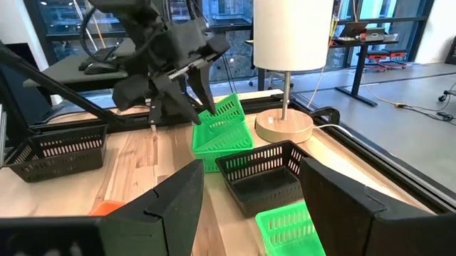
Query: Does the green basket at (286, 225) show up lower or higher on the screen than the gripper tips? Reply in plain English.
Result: In the camera image, the green basket at (286, 225) appears lower than the gripper tips.
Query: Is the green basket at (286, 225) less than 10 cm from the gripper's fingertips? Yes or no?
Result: No.
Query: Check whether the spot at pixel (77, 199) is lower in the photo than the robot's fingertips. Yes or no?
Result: Yes.
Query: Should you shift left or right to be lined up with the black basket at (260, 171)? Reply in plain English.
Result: Right for the black basket at (260, 171).
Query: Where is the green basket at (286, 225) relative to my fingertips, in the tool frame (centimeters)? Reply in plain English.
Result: The gripper should go 5.8 cm right, 16.7 cm down and 14.0 cm forward.
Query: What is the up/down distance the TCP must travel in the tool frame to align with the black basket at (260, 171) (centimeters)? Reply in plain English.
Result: Around 17.9 cm down, I think.
